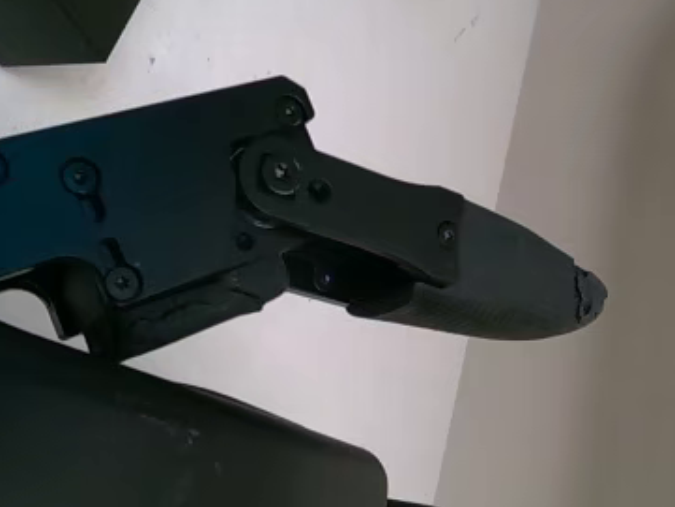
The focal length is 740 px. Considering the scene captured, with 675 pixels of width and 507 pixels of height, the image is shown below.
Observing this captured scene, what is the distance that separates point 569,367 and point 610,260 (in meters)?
0.14

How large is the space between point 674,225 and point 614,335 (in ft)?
0.49

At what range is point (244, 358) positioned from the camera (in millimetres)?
353

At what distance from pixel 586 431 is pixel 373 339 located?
0.42m

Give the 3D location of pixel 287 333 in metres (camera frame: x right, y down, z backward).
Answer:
(-0.027, 0.043, -0.389)

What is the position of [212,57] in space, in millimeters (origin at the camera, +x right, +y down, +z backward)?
(-52, -81, -307)

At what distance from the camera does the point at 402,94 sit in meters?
0.49

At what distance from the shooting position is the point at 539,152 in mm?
922

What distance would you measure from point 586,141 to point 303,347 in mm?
631

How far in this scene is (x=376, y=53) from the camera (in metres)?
0.44

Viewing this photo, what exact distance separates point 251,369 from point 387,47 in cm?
22.0

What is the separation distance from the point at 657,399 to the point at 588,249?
0.19 metres

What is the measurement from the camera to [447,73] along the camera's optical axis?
1.818 feet

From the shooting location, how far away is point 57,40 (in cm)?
20.4

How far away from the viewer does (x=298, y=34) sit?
0.36 meters

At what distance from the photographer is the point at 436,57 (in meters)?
0.53

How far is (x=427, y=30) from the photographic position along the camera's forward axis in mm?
511

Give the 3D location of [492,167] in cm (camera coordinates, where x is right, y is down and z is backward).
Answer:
(14.3, -7.9, -67.9)
